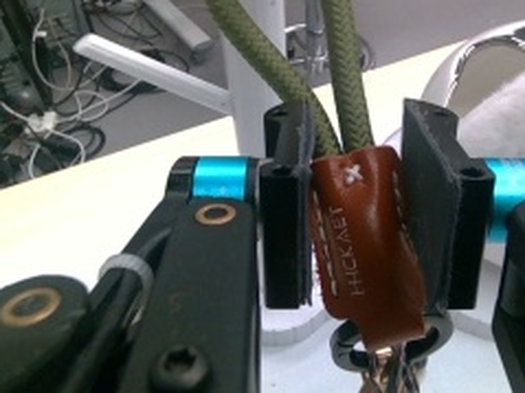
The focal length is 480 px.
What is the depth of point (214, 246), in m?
0.07
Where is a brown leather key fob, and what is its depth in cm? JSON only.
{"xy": [370, 275], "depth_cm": 9.4}
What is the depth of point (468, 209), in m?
0.08
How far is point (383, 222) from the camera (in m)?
0.10
